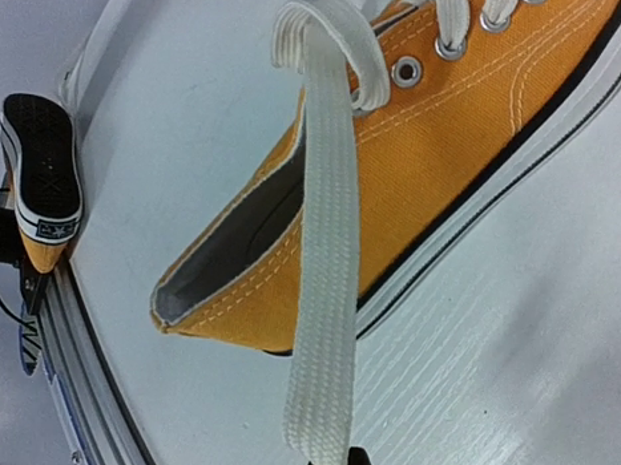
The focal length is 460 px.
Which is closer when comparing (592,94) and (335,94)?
(335,94)

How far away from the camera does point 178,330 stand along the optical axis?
148 millimetres

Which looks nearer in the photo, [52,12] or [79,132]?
[79,132]

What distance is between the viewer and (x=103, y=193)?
381mm

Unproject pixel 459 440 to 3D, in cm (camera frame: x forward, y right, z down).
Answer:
(14.7, 5.3, 7.5)

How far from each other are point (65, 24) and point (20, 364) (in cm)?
44.7

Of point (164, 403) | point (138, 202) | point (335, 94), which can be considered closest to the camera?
point (335, 94)

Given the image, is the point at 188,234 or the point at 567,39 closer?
the point at 567,39

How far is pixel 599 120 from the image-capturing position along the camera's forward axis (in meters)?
0.134

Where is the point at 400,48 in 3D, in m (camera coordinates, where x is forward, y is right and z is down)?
(0.126, 0.026, -0.055)

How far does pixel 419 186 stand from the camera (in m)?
0.136

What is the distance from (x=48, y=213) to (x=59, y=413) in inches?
7.08

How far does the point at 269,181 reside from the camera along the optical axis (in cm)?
14.8

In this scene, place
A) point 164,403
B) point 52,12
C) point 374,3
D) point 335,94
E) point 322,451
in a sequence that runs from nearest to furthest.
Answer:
point 322,451, point 335,94, point 374,3, point 164,403, point 52,12

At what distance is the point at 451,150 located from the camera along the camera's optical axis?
0.131 m

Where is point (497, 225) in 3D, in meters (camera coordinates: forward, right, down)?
(0.154, 0.066, -0.003)

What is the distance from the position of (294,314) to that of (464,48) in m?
0.101

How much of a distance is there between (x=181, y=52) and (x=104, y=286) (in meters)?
0.197

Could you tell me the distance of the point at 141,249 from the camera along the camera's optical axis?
315mm

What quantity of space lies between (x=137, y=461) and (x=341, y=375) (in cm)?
25.8

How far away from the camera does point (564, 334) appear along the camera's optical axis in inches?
5.17

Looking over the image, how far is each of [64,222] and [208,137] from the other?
0.633 feet

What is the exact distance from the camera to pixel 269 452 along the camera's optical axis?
20.5 centimetres
